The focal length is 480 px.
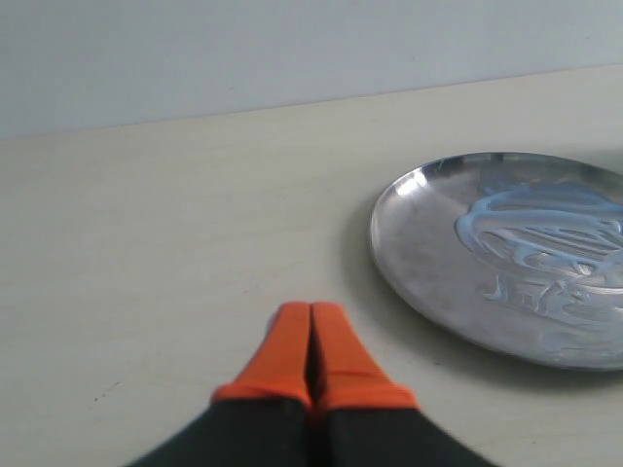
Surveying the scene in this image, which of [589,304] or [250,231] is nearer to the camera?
[589,304]

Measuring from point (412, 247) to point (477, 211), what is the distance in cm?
7.9

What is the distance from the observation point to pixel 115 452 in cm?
27.7

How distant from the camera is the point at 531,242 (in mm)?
392

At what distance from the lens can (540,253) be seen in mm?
380

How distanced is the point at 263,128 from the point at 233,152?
0.066 meters

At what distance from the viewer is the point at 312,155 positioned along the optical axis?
547 millimetres

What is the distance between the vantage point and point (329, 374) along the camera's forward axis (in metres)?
0.084

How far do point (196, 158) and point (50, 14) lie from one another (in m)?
0.237

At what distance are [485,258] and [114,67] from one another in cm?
49.6

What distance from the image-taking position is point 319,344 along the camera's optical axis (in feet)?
0.310

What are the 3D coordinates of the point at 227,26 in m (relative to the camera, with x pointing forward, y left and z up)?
(0.597, 0.102, 0.229)

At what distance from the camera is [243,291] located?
1.227ft

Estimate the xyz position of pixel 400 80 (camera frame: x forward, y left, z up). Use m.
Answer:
(0.669, -0.126, 0.183)

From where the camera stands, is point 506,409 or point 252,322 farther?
point 252,322

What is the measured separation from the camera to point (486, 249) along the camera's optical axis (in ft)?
1.276

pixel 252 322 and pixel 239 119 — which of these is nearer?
pixel 252 322
